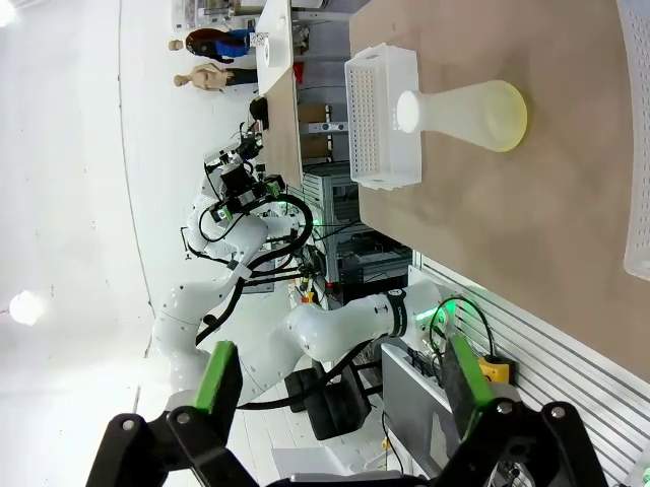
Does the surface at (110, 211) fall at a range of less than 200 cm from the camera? No.
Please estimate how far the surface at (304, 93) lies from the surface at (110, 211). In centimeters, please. Approx. 238.4 cm.
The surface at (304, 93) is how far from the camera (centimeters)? Approx. 295.8 cm.
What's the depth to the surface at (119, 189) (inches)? Approx. 135.6 in.
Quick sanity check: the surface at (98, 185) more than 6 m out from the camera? No.
